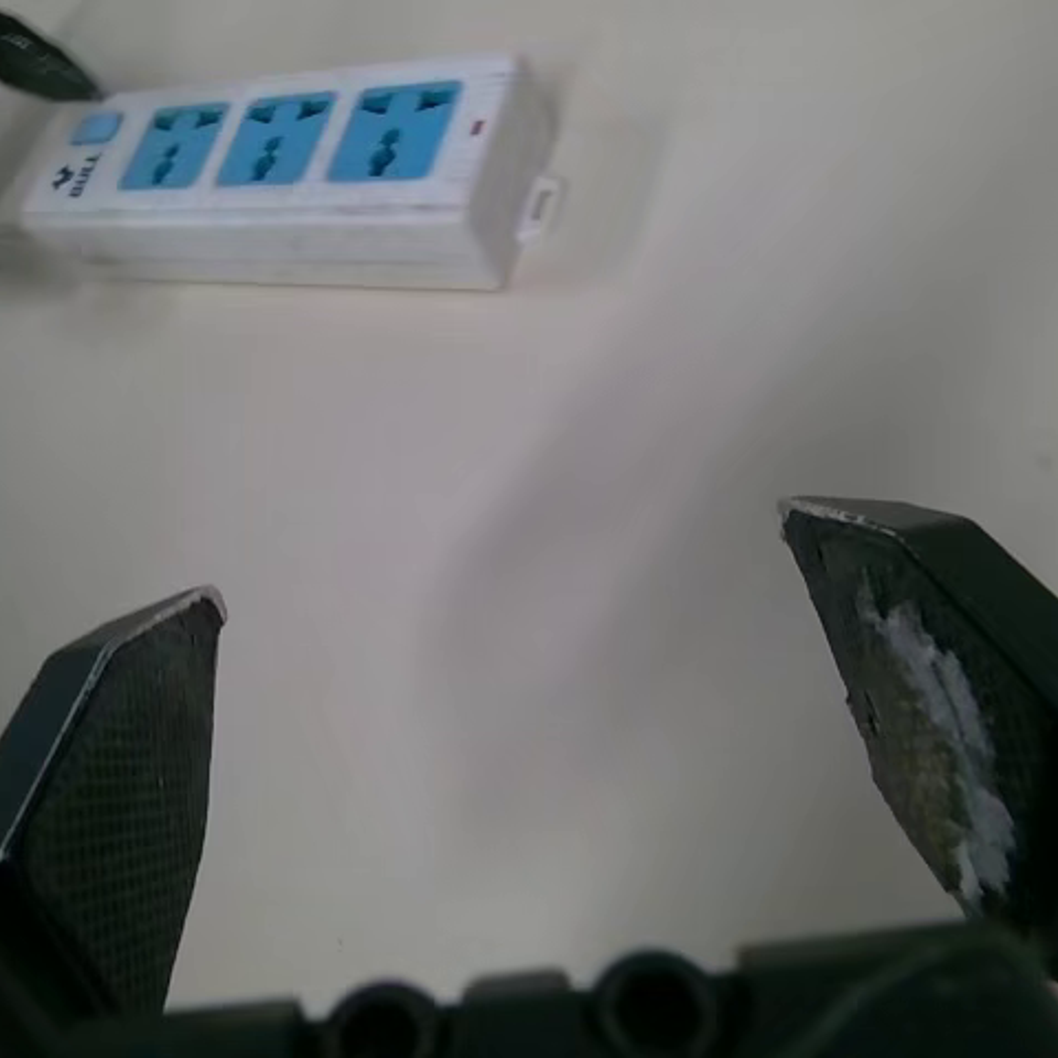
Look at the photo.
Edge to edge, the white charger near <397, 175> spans 2.5 in.
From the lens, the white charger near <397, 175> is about 9.2 in away.
